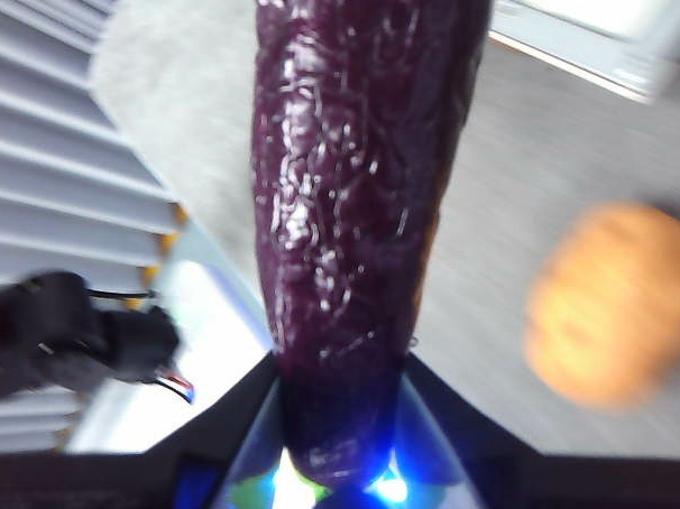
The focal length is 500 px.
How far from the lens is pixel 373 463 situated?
0.112 meters

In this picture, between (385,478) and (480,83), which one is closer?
(385,478)

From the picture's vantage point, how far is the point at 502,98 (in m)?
0.312

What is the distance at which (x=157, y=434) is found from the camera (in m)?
0.466

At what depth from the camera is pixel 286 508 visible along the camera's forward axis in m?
0.367

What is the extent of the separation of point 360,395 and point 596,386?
16.1 centimetres

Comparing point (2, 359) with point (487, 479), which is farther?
point (2, 359)

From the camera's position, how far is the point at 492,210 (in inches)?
11.96

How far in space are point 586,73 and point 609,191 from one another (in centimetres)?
6.3

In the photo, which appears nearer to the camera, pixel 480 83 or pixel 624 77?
pixel 624 77

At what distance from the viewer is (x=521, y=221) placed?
29.2 centimetres

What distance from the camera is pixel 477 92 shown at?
0.322 m

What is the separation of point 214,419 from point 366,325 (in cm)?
3.2

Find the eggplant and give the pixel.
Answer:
(349, 215)

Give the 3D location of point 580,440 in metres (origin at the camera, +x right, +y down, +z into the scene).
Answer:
(0.123, 0.095, 0.258)

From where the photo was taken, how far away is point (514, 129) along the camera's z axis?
30.3 centimetres

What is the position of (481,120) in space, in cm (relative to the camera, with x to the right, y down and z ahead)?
(8.9, -8.4, 31.7)

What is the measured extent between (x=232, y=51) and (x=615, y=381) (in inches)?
16.68
